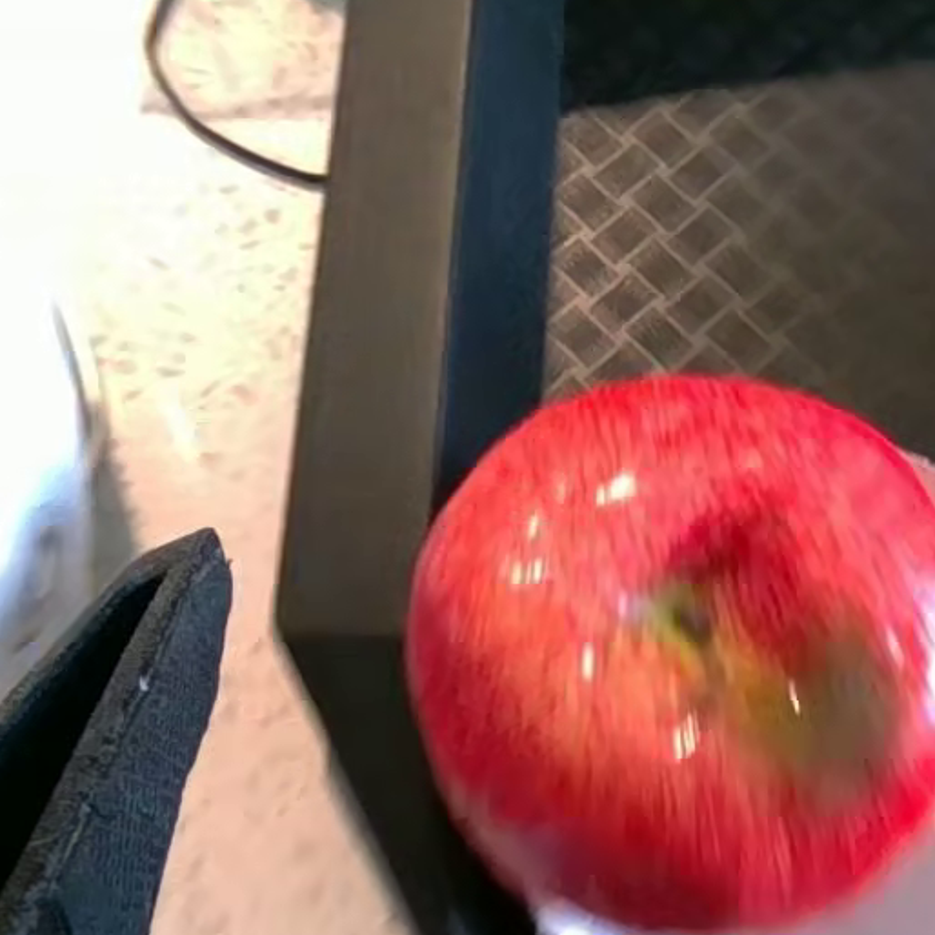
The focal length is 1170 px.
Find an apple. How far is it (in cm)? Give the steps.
Position in the image: (688, 641)
Endpoints: (679, 932), (703, 376)
Size in pixels = sqrt((703 - 679)^2 + (932 - 376)^2) = 557 px
Physical size: about 7.3 cm
Depth = focal length * physical size / size in pixels = 1170 * 7.3 / 557 = 15.3 cm
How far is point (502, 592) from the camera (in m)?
0.15
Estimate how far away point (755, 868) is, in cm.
14.3
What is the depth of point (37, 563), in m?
0.19
